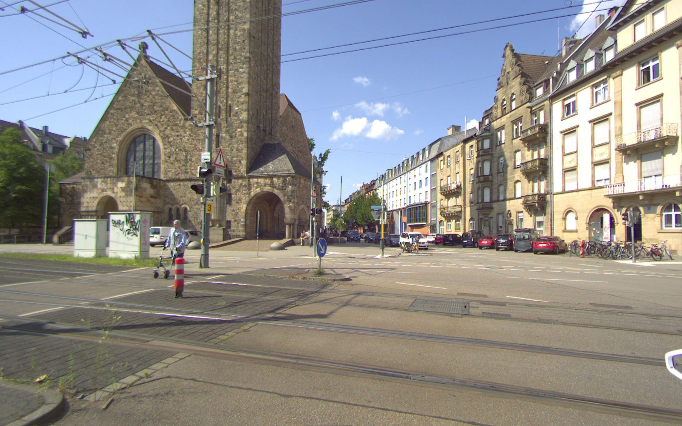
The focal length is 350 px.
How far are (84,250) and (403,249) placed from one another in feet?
73.7

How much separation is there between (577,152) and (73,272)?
38.7 meters

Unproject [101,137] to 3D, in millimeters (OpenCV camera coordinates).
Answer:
(-28689, -8894, 41433)

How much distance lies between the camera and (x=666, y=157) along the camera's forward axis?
991 inches

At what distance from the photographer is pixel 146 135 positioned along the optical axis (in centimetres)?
4042

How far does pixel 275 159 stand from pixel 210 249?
1281 cm

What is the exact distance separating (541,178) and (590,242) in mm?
13160

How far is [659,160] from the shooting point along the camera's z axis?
84.1 ft

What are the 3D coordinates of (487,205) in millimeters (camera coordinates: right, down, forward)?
(19671, -1352, 47914)

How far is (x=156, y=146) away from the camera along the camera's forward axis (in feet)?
131

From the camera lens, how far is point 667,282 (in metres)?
10.8

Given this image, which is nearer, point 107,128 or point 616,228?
point 616,228

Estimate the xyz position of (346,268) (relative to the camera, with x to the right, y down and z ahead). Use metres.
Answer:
(0.11, 1.91, 13.08)

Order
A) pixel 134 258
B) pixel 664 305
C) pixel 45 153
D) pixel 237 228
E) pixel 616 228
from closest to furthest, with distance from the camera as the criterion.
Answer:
pixel 664 305 < pixel 134 258 < pixel 616 228 < pixel 237 228 < pixel 45 153

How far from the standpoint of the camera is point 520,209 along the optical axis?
4168cm

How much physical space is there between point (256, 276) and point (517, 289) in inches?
280

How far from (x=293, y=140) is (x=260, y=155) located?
1467 centimetres

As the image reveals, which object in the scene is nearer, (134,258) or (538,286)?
(538,286)

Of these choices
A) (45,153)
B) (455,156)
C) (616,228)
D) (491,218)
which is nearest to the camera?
(616,228)

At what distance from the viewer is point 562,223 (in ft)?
115

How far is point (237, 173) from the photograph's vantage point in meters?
35.7

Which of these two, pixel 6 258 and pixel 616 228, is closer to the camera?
pixel 6 258

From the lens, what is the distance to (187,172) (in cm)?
3763
